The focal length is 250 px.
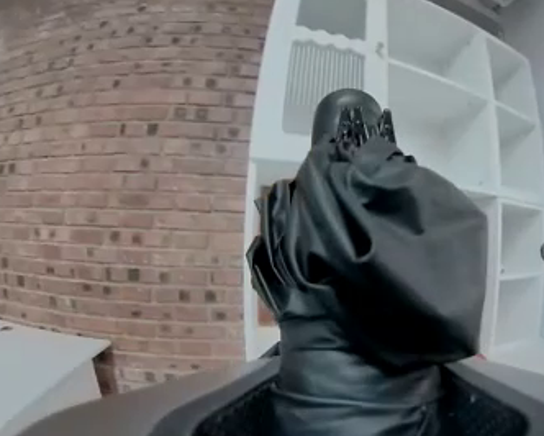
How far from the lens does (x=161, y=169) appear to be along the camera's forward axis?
854 mm

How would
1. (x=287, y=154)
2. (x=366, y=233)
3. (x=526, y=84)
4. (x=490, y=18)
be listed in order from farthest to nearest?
(x=490, y=18) > (x=526, y=84) > (x=287, y=154) > (x=366, y=233)

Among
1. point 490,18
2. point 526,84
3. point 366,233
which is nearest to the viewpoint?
point 366,233

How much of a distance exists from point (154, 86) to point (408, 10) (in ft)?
2.996

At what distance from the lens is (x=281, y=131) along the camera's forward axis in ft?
1.703

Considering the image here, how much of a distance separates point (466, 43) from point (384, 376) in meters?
1.149

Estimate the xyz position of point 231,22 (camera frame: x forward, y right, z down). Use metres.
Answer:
(0.886, -0.207, -0.757)

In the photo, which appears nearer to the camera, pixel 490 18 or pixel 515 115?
pixel 515 115

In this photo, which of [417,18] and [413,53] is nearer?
[417,18]

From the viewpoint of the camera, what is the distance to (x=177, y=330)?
82.3cm

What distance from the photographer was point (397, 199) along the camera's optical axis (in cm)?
7.4

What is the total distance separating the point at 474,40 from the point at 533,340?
117.0 centimetres

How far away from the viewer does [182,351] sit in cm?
81.9

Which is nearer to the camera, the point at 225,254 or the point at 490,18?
the point at 225,254

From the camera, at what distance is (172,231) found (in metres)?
0.843

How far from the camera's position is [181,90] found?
0.869 metres

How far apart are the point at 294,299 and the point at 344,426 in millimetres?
49

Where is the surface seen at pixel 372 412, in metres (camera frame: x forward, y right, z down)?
(0.067, 0.030, 0.068)

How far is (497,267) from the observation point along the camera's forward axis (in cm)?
52.0

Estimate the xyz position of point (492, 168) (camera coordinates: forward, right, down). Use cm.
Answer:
(54.9, 65.0, -17.2)

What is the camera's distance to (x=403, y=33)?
72.9 cm

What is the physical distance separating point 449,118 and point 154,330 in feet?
4.258

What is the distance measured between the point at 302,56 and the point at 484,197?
663 mm
